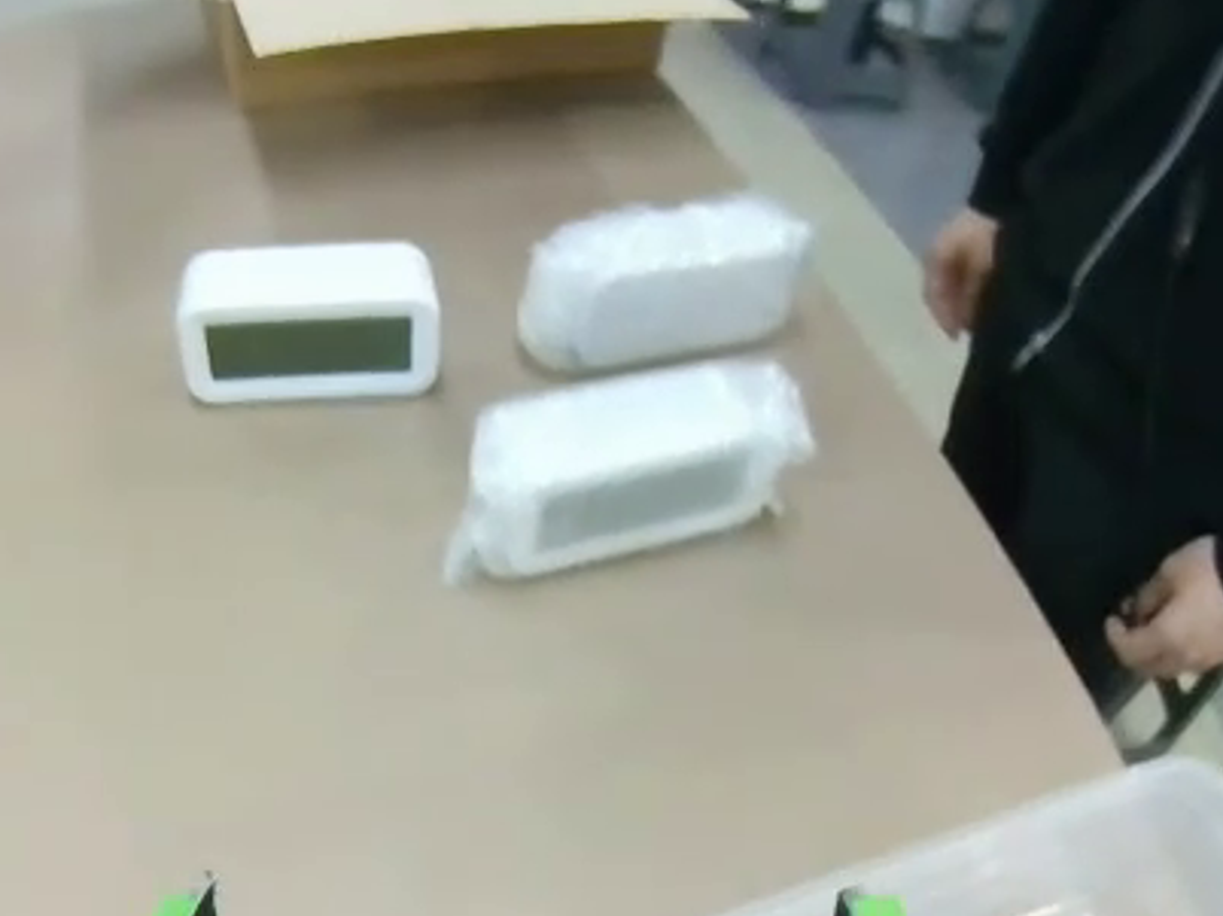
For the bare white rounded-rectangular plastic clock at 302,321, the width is 8.3 cm.
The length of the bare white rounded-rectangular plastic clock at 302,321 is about 13.1 cm.
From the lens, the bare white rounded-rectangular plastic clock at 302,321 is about 54.6 cm away.
